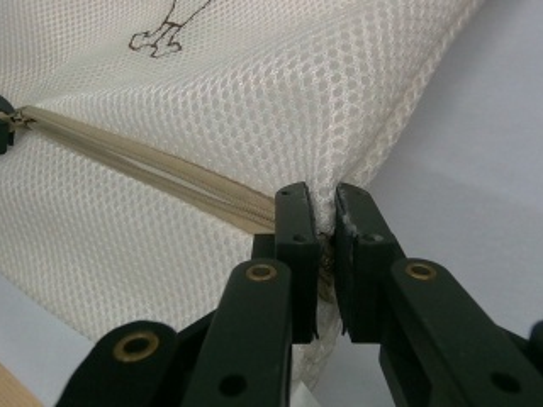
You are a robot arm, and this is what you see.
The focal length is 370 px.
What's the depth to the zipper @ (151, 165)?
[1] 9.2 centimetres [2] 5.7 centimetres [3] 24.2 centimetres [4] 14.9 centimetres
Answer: 4
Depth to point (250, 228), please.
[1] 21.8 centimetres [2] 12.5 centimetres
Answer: 2
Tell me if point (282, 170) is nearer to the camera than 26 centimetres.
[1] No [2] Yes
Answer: 2
